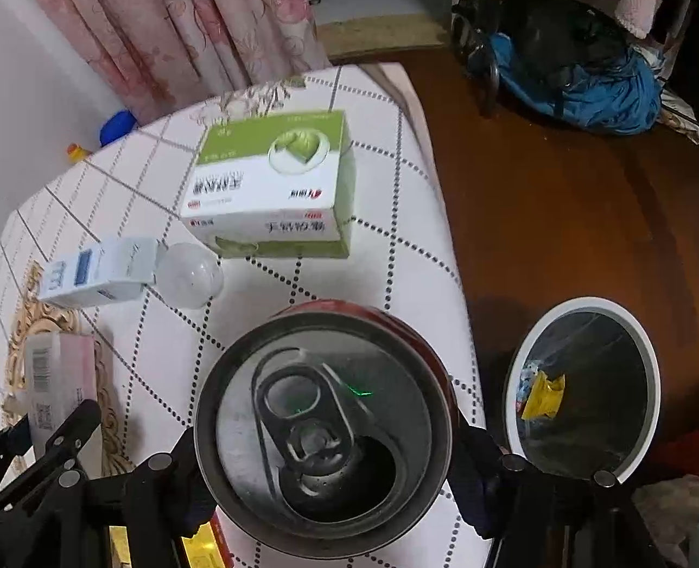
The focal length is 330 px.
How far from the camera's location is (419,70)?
86.9 cm

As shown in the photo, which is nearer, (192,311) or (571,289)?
(192,311)

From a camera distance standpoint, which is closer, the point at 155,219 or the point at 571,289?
the point at 155,219

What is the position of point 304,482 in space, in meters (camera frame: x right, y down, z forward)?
(-0.010, 0.047, 0.069)

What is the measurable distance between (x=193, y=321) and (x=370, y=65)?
0.268m

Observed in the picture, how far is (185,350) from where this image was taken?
19.5cm

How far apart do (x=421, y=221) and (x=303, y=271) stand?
8.0 cm

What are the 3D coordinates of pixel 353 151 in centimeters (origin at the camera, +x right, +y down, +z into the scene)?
(0.3, -9.6, 22.8)

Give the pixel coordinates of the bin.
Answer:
(654, 375)

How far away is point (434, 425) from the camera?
0.075 meters

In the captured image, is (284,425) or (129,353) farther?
(129,353)

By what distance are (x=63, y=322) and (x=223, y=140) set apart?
222mm

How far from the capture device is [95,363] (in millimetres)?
201

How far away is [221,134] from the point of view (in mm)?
174

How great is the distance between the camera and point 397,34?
0.956 metres

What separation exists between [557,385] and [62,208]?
30.45 inches

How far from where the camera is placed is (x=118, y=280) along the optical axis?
7.35 inches

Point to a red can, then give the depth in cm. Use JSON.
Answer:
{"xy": [323, 423], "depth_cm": 7.1}

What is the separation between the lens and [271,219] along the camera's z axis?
160mm
